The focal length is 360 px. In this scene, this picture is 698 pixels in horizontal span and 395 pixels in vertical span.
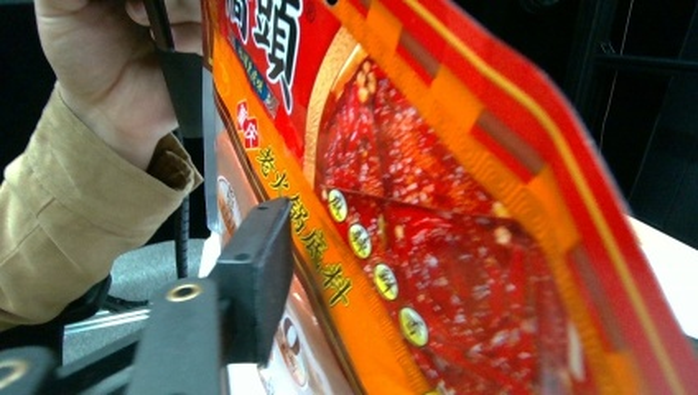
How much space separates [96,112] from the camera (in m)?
0.237

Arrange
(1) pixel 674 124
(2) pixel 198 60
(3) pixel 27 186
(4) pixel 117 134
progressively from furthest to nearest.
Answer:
(1) pixel 674 124
(3) pixel 27 186
(4) pixel 117 134
(2) pixel 198 60

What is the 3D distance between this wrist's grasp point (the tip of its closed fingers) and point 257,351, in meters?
0.053

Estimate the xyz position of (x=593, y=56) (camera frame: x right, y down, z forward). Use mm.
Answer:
(829, -477, 1201)

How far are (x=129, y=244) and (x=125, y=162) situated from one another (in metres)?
0.096

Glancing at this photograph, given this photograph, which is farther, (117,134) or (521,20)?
(521,20)

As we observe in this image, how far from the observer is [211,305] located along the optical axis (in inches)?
2.54

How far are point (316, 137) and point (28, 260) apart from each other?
1.078ft

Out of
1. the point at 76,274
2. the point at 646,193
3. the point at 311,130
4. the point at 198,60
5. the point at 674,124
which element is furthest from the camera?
the point at 646,193

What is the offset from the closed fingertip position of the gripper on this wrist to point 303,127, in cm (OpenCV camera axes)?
(-2.1, -2.6, -1.5)

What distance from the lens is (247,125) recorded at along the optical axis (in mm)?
146

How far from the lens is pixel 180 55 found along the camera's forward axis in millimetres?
202

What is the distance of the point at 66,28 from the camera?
0.197 metres

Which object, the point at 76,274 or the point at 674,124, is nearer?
the point at 76,274

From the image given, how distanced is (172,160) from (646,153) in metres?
1.591

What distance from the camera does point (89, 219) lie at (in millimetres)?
277

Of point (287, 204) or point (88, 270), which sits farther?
point (88, 270)

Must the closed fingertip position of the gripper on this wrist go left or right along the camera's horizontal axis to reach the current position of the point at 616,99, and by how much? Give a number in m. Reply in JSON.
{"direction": "right", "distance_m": 0.922}

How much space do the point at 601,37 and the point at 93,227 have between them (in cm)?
148.3

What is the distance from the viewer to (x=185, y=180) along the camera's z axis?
0.975 feet

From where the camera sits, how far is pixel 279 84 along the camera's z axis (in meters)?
0.108

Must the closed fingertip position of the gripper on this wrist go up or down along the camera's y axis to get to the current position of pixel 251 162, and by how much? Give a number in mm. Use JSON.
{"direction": "up", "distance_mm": 21}

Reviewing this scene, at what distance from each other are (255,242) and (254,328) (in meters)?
0.019

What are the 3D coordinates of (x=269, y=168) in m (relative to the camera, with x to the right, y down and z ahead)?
(-0.029, -0.011, 0.131)

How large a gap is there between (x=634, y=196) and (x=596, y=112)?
0.390 metres

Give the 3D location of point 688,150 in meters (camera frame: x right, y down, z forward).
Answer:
(1.167, -0.161, 1.219)

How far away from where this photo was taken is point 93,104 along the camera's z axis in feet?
0.768
